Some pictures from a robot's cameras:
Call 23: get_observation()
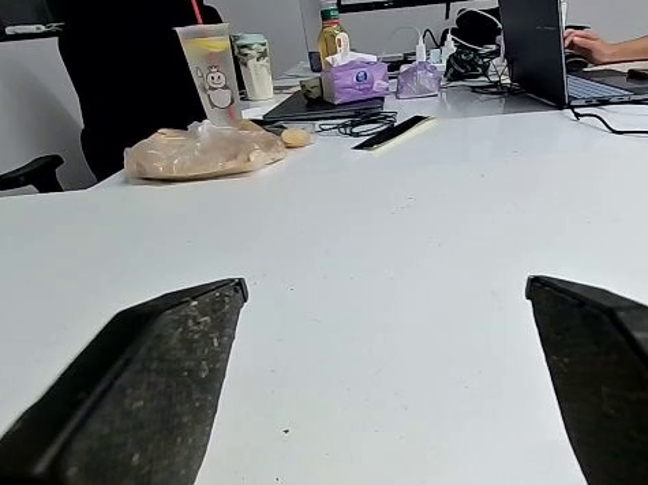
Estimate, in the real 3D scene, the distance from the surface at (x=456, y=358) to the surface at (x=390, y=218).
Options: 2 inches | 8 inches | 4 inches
8 inches
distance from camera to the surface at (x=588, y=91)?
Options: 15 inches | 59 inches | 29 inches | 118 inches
29 inches
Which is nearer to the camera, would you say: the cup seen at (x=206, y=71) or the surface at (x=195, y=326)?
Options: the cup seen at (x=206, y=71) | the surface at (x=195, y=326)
the surface at (x=195, y=326)
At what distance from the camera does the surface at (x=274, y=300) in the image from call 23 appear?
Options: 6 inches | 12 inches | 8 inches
12 inches
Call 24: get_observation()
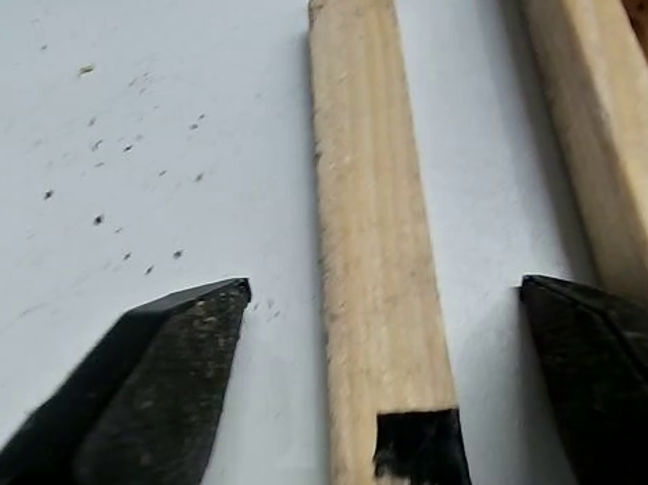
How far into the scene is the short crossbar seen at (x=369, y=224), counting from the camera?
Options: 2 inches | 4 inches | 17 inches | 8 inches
4 inches
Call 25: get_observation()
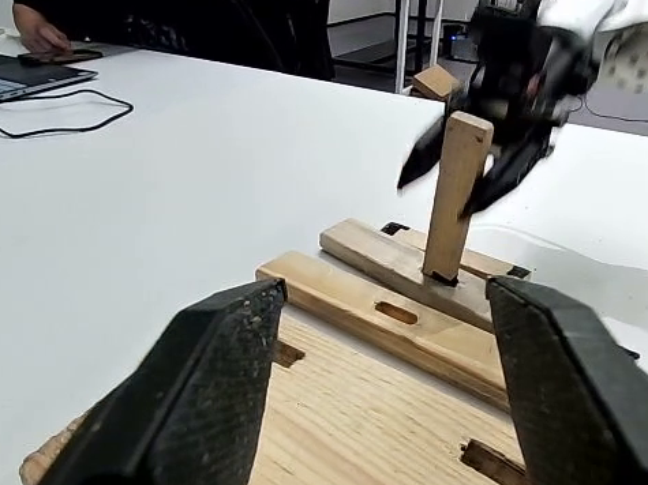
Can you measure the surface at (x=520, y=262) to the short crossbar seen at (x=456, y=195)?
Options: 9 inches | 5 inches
5 inches
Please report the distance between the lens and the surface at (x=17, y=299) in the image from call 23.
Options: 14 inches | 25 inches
14 inches
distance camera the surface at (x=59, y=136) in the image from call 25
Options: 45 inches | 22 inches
22 inches
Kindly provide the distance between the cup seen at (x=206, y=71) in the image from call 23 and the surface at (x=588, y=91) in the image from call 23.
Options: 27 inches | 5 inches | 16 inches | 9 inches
27 inches
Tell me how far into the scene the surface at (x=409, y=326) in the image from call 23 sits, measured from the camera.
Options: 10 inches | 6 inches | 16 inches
10 inches
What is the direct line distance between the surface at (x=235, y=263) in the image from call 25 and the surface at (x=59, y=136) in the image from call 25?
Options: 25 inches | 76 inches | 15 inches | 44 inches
15 inches
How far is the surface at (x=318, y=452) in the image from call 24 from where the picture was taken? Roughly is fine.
4 inches
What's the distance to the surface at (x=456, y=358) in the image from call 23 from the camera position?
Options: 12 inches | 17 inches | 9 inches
9 inches
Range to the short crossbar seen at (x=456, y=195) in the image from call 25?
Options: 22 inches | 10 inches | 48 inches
10 inches
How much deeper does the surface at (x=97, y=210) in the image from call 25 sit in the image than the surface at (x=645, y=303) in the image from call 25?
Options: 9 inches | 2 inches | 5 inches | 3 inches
5 inches
